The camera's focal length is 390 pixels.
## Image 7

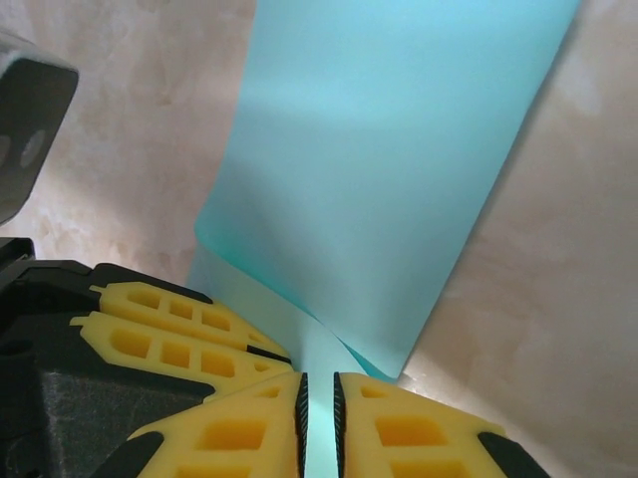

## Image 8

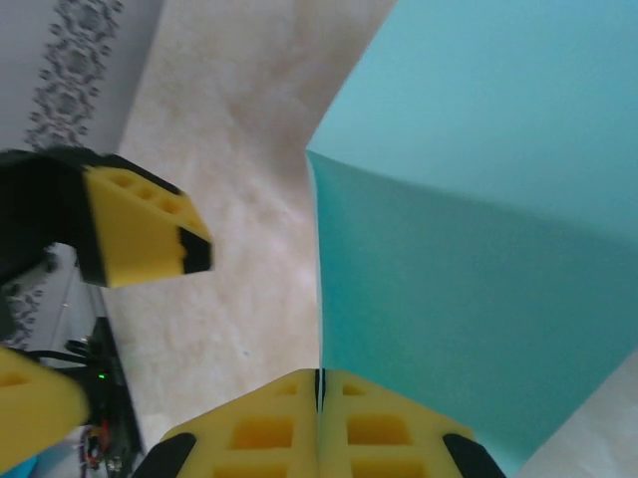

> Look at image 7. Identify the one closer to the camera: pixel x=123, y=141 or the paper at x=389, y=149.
The nearer to the camera, of pixel x=123, y=141 and the paper at x=389, y=149, is the paper at x=389, y=149.
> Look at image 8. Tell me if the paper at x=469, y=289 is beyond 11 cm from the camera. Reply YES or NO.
YES
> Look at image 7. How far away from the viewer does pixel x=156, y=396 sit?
From the look of it, pixel x=156, y=396 is 8.8 cm from the camera.
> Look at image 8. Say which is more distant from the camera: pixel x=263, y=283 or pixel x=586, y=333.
Between pixel x=263, y=283 and pixel x=586, y=333, the one lying at greater depth is pixel x=263, y=283.
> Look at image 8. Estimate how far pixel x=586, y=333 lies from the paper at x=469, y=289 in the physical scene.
The distance from the paper at x=469, y=289 to pixel x=586, y=333 is 4.2 cm.
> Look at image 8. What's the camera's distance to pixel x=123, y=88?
The estimated depth of pixel x=123, y=88 from the camera is 57.1 cm.
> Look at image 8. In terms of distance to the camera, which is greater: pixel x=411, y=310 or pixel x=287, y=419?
Of pixel x=411, y=310 and pixel x=287, y=419, the more remote from the camera is pixel x=411, y=310.
